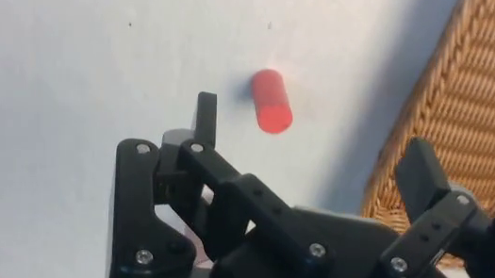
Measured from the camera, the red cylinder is 0.461 m away.
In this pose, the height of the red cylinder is 0.063 m.
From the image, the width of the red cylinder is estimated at 0.027 m.
